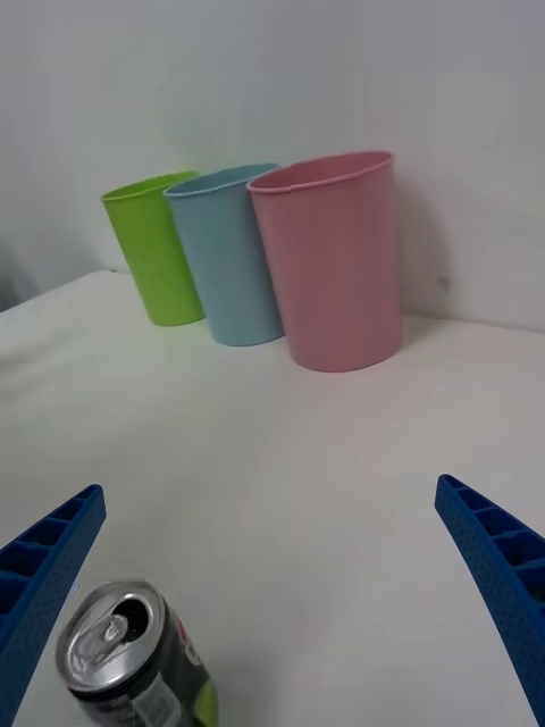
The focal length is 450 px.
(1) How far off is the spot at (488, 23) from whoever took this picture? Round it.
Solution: 42 centimetres
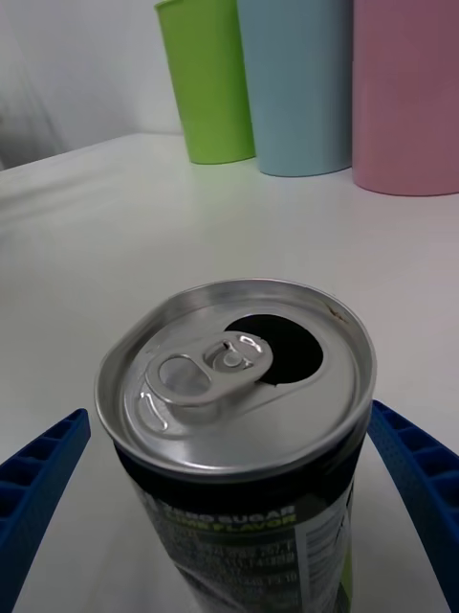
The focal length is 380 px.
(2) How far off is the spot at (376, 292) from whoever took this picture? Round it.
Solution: 26 centimetres
